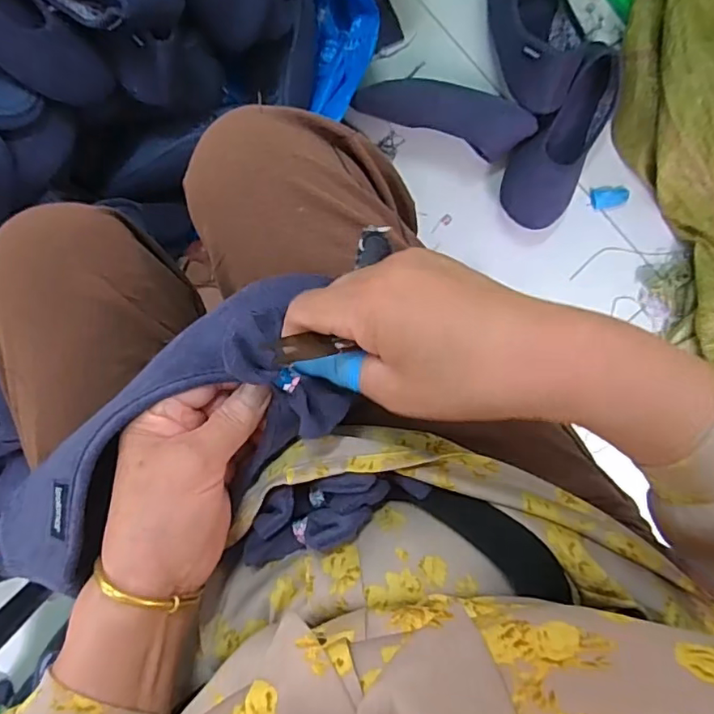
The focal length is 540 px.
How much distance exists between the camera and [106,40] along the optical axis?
56.2cm

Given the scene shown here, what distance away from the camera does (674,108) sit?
74.0 centimetres

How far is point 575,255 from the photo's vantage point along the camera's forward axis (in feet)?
2.732

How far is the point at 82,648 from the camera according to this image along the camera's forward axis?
9.34 inches

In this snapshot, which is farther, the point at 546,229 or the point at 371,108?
the point at 546,229

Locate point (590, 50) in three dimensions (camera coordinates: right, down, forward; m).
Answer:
(0.296, -0.395, 0.729)

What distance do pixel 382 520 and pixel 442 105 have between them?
624mm

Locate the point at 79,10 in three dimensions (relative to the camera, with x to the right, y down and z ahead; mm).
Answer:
(-295, -367, 543)

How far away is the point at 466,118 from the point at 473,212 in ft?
0.418

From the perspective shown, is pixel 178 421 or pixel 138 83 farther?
pixel 138 83

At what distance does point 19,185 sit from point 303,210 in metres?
0.427

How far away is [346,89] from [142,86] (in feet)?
0.879

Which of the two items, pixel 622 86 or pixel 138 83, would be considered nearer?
pixel 138 83

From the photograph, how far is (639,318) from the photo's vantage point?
845 mm

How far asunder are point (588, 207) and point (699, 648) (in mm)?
742

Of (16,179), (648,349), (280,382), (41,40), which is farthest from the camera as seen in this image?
(16,179)

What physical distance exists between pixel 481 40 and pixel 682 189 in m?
0.348

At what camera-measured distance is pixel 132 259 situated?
1.142ft

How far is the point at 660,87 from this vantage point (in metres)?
0.750

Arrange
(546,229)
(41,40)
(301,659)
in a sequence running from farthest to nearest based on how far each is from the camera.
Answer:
(546,229) → (41,40) → (301,659)

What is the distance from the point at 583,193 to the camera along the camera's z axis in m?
0.817

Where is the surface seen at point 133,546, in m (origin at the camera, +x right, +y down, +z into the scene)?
(-0.105, 0.088, 0.240)

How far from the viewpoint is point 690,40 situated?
2.326 feet
